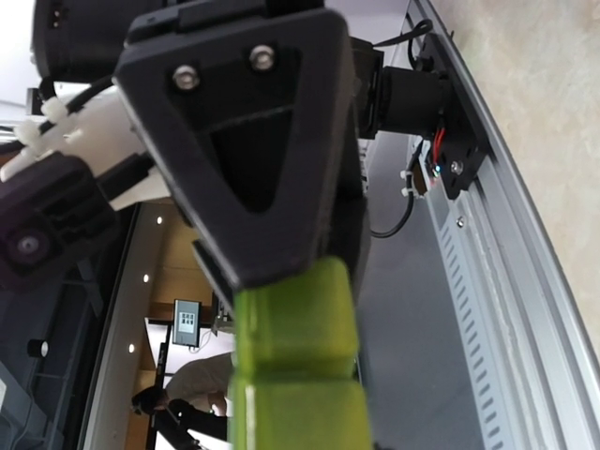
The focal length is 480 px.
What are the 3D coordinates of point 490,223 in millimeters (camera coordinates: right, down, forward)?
(149, -1, 350)

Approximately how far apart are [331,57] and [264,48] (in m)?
0.017

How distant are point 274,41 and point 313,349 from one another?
76mm

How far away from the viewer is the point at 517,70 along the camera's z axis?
0.323m

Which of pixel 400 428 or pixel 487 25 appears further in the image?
pixel 400 428

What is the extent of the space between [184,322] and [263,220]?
11.742ft

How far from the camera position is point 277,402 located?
0.256 feet

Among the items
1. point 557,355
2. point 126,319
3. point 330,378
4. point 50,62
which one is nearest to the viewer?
point 330,378

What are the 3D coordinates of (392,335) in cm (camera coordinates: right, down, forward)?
(11.5, 13.1, 55.5)

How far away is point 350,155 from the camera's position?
161 millimetres

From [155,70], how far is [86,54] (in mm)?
104

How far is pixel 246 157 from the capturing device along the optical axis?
5.01 inches

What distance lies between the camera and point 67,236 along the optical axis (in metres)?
0.159

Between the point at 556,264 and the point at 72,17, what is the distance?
0.290 meters

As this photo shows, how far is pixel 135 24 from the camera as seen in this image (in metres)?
0.134

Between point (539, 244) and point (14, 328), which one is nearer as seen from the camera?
point (539, 244)

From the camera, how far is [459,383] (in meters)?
0.368

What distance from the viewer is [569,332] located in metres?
0.246

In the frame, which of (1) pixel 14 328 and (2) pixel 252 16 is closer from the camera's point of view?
(2) pixel 252 16

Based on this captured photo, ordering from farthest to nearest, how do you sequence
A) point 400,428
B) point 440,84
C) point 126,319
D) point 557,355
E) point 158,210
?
1. point 158,210
2. point 126,319
3. point 400,428
4. point 440,84
5. point 557,355

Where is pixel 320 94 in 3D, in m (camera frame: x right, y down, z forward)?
(0.006, -0.030, 0.108)

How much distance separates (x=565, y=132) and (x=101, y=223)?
26.1cm

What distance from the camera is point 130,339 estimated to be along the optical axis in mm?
5032
